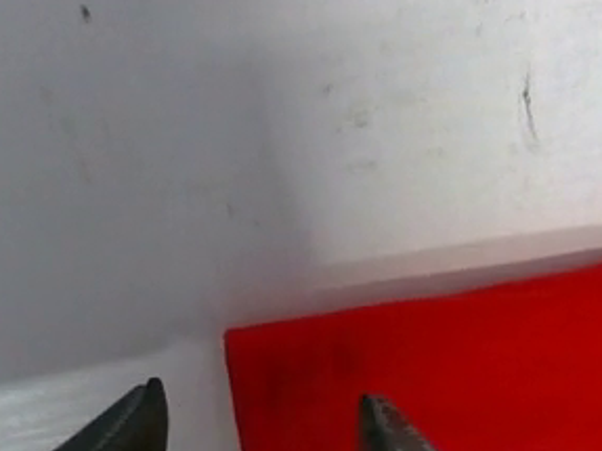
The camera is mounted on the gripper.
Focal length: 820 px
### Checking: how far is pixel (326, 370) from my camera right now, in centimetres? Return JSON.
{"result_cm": 17.5}

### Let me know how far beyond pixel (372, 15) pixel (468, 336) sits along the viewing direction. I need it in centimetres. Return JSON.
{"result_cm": 3.4}

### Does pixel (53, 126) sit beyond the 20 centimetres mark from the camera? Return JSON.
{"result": false}

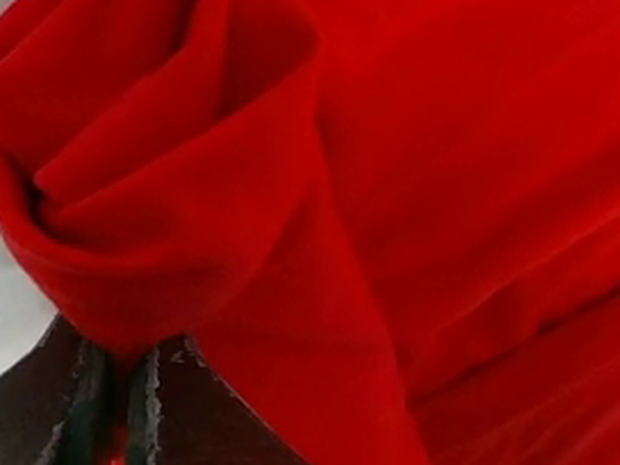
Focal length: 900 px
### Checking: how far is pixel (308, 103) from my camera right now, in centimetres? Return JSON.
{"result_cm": 13.3}

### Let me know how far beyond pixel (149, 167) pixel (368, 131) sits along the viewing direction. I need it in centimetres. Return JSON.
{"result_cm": 3.9}

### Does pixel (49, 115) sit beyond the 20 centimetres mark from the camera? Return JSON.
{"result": false}

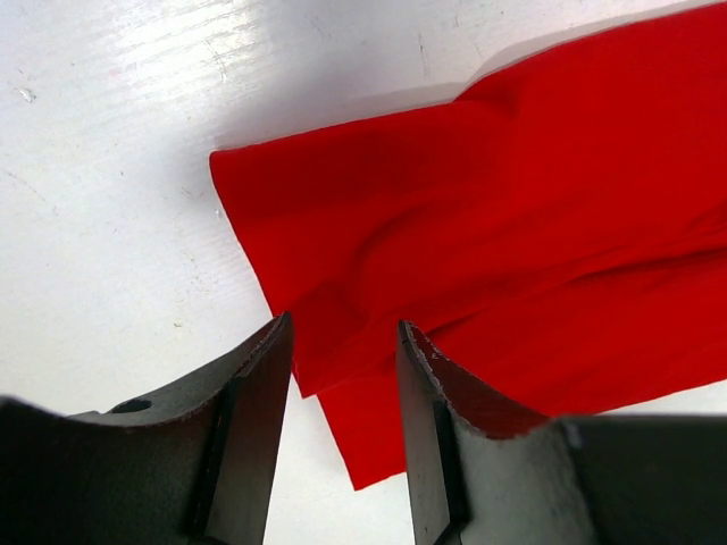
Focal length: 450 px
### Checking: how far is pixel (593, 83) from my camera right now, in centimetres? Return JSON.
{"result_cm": 18.7}

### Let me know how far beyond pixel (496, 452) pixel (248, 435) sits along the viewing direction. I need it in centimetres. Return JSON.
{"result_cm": 4.8}

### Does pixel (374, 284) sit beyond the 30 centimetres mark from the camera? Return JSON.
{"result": false}

